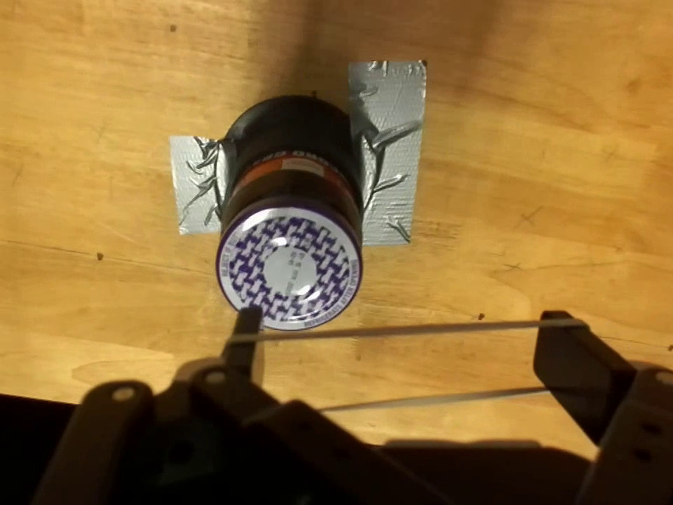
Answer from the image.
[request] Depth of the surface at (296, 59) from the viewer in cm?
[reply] 31.1 centimetres
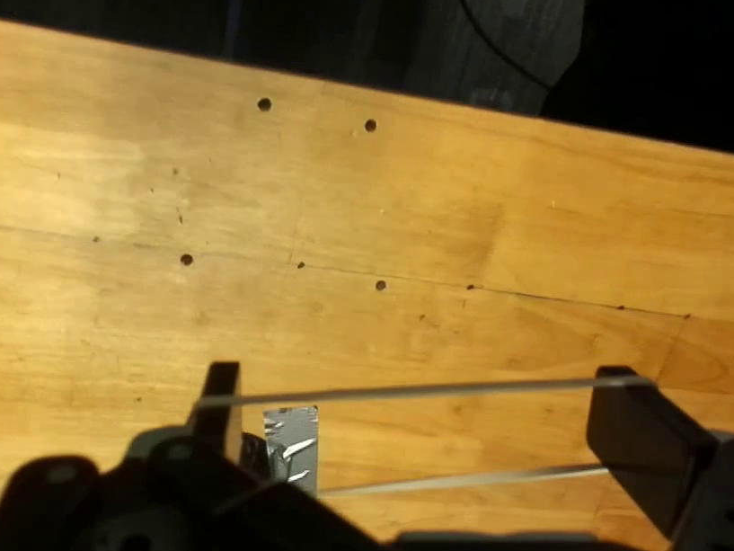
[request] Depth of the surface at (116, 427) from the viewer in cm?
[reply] 54.5 centimetres
